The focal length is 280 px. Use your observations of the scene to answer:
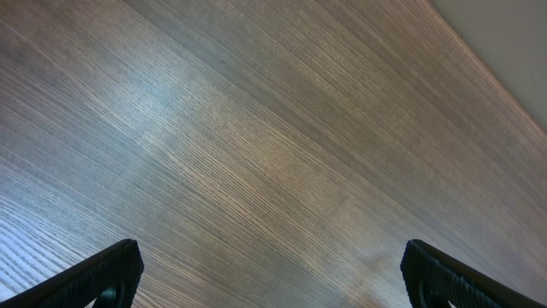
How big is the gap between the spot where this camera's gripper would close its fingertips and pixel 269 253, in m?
0.243

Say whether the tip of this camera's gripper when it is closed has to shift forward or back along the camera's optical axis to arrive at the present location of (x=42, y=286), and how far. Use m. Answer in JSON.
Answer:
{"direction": "back", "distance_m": 0.033}

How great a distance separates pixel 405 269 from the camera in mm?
94

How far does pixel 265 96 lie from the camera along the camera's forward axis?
32.3cm

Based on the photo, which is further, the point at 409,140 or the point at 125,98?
the point at 409,140

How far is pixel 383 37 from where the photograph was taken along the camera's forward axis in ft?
1.181

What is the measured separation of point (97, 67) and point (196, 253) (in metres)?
0.221

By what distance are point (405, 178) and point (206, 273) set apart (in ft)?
0.906

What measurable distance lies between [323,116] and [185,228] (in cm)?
20.5

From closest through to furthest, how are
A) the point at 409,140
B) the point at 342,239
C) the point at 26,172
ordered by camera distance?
the point at 26,172 → the point at 342,239 → the point at 409,140

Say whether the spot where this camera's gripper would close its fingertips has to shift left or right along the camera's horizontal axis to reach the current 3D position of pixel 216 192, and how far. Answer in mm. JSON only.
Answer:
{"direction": "left", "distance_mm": 64}

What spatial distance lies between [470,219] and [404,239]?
0.112 metres

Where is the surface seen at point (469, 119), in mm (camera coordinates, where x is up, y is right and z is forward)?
(51, 279, 393)

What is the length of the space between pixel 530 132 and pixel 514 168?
0.209 ft

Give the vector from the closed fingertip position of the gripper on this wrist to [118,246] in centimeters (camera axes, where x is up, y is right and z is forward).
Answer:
(0.6, -4.7, -1.1)

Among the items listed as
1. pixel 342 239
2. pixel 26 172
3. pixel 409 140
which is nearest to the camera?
pixel 26 172

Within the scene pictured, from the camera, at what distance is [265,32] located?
323 mm

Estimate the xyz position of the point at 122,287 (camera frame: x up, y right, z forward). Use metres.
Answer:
(-0.041, -0.047, 0.084)

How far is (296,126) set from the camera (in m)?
0.332

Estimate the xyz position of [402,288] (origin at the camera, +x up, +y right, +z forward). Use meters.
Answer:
(-0.178, 0.170, 0.367)

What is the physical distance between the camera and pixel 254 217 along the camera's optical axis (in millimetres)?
320

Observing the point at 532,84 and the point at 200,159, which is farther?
the point at 532,84

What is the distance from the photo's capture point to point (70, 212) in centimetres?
27.6

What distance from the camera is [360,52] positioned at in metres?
0.352

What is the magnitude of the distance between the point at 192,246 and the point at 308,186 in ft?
0.488

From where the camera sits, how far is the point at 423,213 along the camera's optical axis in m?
0.375
